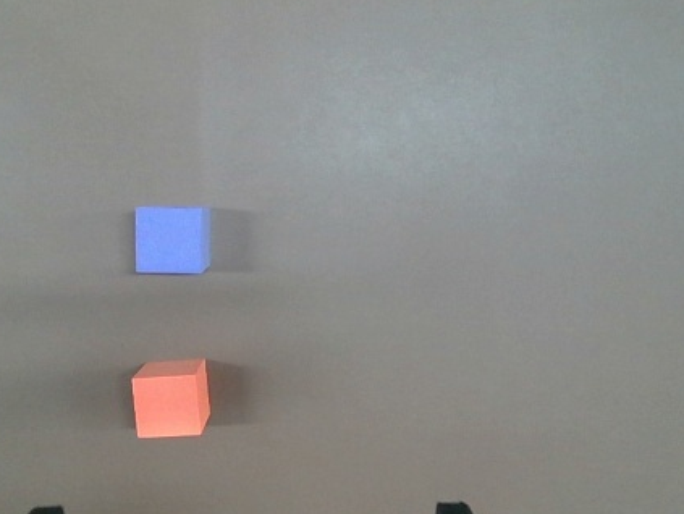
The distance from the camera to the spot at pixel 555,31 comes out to 619mm.
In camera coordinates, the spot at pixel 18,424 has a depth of 635mm.
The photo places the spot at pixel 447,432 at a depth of 660mm.
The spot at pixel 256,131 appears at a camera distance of 615mm.
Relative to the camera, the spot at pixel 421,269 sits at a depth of 639mm.
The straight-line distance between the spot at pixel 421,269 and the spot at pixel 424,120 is 146mm.
